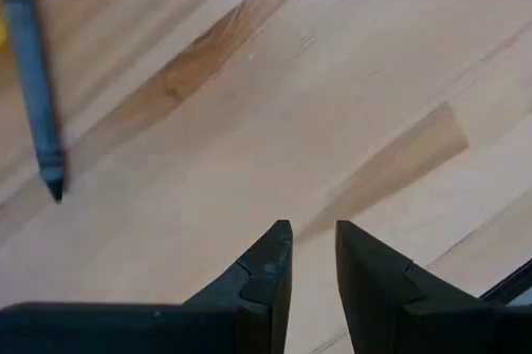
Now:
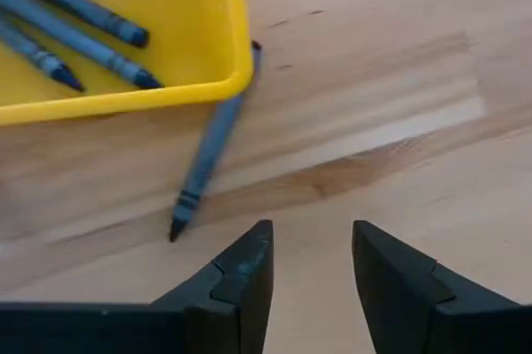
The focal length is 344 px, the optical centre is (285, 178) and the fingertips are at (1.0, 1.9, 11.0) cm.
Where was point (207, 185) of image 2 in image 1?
[63, 135]
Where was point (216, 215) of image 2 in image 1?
[86, 161]
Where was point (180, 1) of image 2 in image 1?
out of view
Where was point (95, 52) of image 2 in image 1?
out of view
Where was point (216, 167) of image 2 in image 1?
[61, 114]
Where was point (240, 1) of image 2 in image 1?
out of view
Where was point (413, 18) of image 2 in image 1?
out of view
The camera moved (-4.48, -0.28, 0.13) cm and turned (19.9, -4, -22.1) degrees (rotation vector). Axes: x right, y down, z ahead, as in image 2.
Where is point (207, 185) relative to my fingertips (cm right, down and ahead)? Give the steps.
Match in image 1: (63, 135)
Lens distortion: small
Without the rotation = (63, 135) rotated by (-19.9, 4, 22.1) degrees = (108, 180)
Parallax in x = 108 − 207 = -99 px
Pixels from centre = 108 − 285 = -177 px
Depth = (focal length × move right − pixels from centre × move ahead) / parallax = (344 × (-4.48) − (-177) × 0.13) / (-99) = (-1541.12 − (-23.01)) / (-99) = -1518.11 / (-99) = 15.3 cm
Right of the camera = (x − centre x) × depth / focal length = (207 − 285) × 15.3 / 344 = -3.5 cm
Down from the camera = (y − centre y) × depth / focal length = (185 − 178) × 15.3 / 344 = 0.3 cm
Offset = (right, down, depth) − fingertips = (-3.5, 0.3, 15.3) − (1.0, 1.9, 11.0) = (-4.5, -1.6, 4.3) cm
Between the fingers? no
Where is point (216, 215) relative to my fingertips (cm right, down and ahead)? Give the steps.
Match in image 1: (86, 161)
Lens distortion: small
Without the rotation = (86, 161) rotated by (-19.9, 4, 22.1) degrees = (113, 210)
Parallax in x = 113 − 216 = -103 px
Pixels from centre = 113 − 285 = -172 px
Depth = (focal length × move right − pixels from centre × move ahead) / parallax = (344 × (-4.48) − (-172) × 0.13) / (-103) = (-1541.12 − (-22.36)) / (-103) = -1518.76 / (-103) = 14.7 cm
Right of the camera = (x − centre x) × depth / focal length = (216 − 285) × 14.7 / 344 = -2.9 cm
Down from the camera = (y − centre y) × depth / focal length = (215 − 178) × 14.7 / 344 = 1.6 cm
Offset = (right, down, depth) − fingertips = (-2.9, 1.6, 14.7) − (1.0, 1.9, 11.0) = (-3.9, -0.3, 3.7) cm
Between the fingers? no
